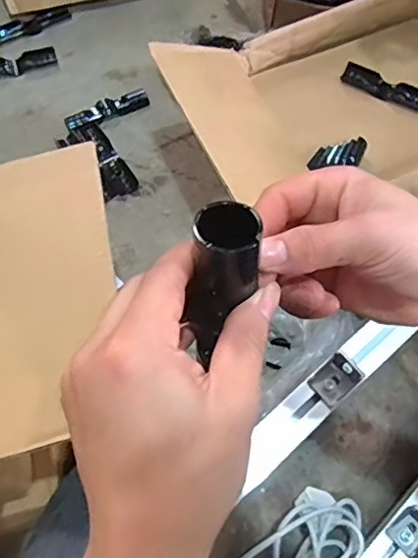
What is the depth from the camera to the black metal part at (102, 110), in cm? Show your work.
Opposite edges: (64, 122), (148, 96)
True size across the view: about 13.5 cm
Size in the image = sqrt((148 - 64)^2 + (122 - 96)^2) = 88 px
Focal length: about 580 px
Distance = focal length * true size / size in the image = 580 * 13.5 / 88 = 89.0 cm
